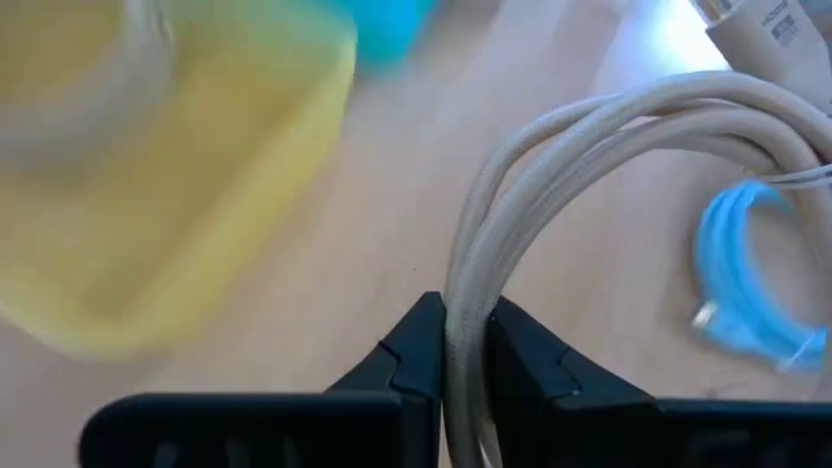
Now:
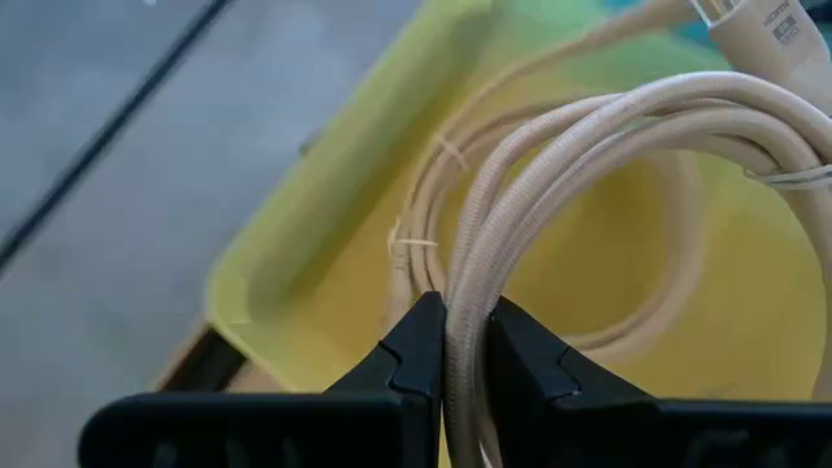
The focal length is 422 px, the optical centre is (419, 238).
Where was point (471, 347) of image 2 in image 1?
moved
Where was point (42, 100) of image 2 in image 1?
out of view
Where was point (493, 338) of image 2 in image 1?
on the gripper
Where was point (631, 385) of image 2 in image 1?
on the gripper
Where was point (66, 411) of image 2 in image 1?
out of view
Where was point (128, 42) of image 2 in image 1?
out of view
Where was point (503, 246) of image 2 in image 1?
moved
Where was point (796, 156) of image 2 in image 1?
moved
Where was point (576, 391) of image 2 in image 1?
on the gripper
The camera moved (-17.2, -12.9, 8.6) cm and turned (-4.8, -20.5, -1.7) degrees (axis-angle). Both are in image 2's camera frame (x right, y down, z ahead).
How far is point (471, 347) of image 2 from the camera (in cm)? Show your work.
In image 1: it moved, so can't triangulate
Depth by eye ≈ 8.6 cm
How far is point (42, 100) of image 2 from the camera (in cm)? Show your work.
In image 1: out of view, so can't triangulate
Depth by eye ≈ 141.7 cm
